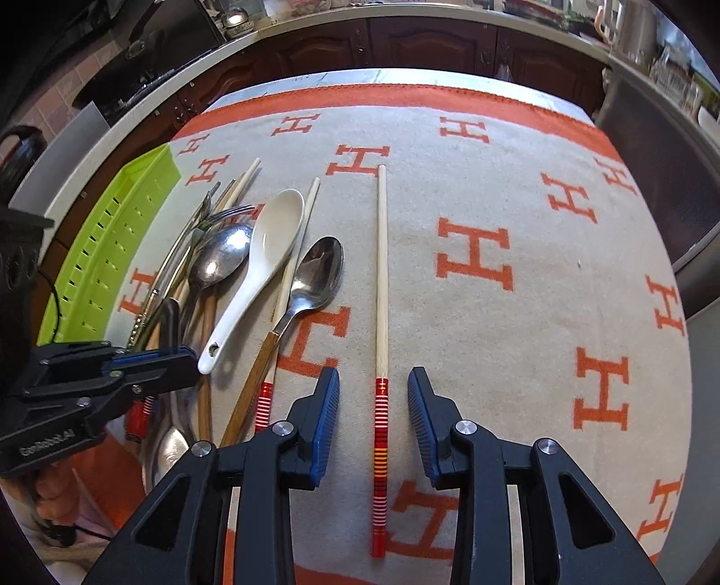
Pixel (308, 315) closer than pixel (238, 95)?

yes

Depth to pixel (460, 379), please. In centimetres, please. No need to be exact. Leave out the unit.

13

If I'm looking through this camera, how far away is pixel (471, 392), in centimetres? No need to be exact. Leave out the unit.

12

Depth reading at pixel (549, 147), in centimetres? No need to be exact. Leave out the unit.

20

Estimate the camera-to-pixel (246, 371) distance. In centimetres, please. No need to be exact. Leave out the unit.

14

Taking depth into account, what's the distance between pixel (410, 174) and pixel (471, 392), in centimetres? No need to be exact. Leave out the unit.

15

